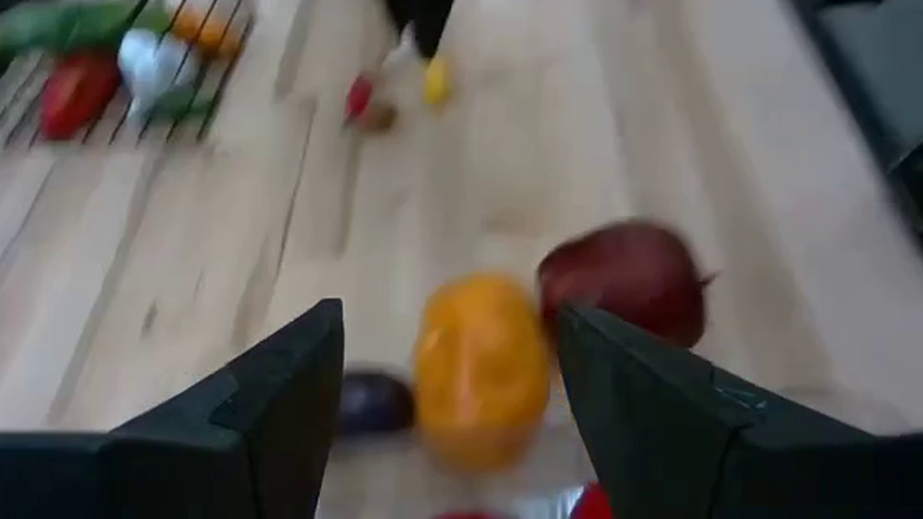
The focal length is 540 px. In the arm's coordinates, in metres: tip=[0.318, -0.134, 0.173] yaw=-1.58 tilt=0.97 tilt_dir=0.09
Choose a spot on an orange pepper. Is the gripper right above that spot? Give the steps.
Orange pepper: pixel (482, 355)
Spot straight below the gripper: (477, 474)
Error right in the picture ≈ 0.006 m
Error up in the picture ≈ 0.042 m
Picture right, in the arm's axes = (cos(yaw), sin(yaw)) = (cos(-1.58), sin(-1.58)) = (-0.009, -1.000)
Picture up, in the arm's axes = (-sin(yaw), cos(yaw)) = (1.000, -0.009)
Move = error right * picture right + error up * picture up = 0.006 * (-0.009, -1.000) + 0.042 * (1.000, -0.009) = (0.042, -0.006) m
Target = tip + move = (0.318, -0.134) + (0.042, -0.006) = (0.360, -0.140) m
Distance to move = sqrt(0.042^2 + (-0.006)^2) = 0.042 m
Lined up (within 0.02 m)? 0.042 >= 0.02, so no
